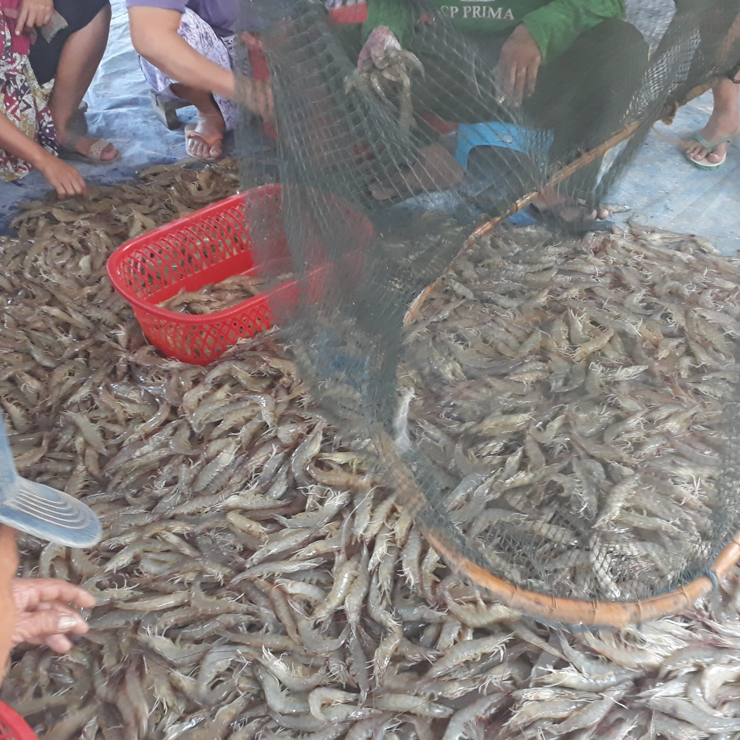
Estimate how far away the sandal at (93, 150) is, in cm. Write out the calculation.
Endpoints: (57, 148), (120, 153)
Actual span ≈ 16.8 cm
Span in pixels = √((120 - 57)² + (153 - 148)²) = 63 px
Focal length ≈ 980 px
Distance = focal length · actual span / span in pixels = 980 · 16.8 / 63 = 261.3 cm
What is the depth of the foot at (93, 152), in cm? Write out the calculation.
Endpoints: (58, 147), (120, 153)
Actual span ≈ 16.7 cm
Span in pixels = √((120 - 58)² + (153 - 147)²) = 62 px
Distance = focal length · actual span / span in pixels = 980 · 16.7 / 62 = 264.0 cm
